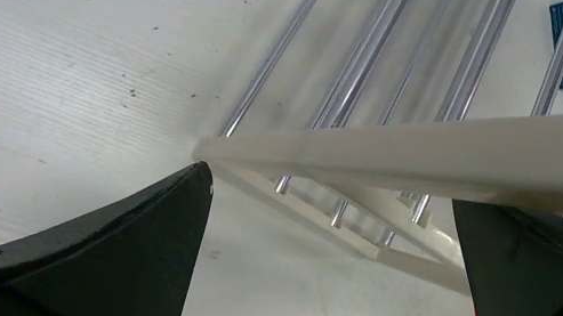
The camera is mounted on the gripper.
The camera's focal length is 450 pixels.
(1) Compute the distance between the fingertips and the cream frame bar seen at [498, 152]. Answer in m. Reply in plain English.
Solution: It measures 0.066 metres.
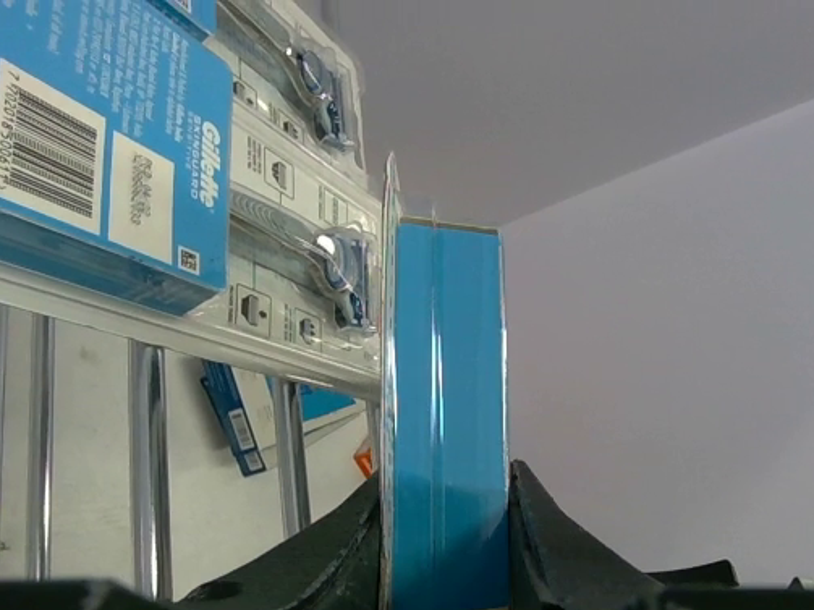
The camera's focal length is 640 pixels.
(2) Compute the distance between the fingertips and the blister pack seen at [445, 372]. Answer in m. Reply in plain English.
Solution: It measures 0.035 metres.
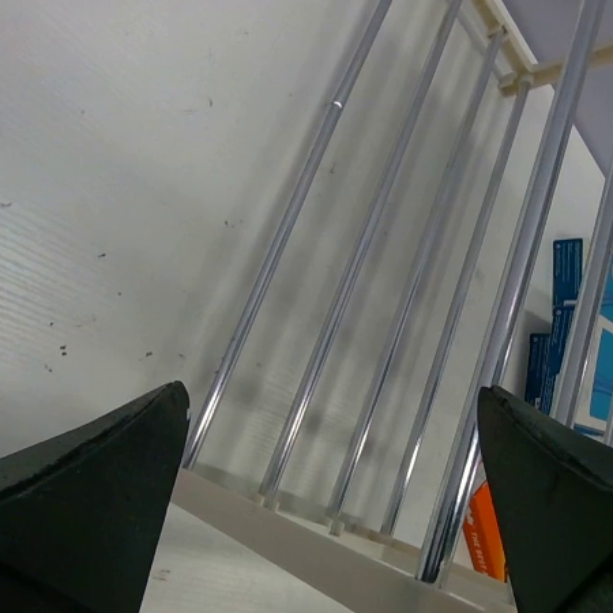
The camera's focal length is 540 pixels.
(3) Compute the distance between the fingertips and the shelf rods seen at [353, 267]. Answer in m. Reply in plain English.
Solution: It measures 0.250 metres.
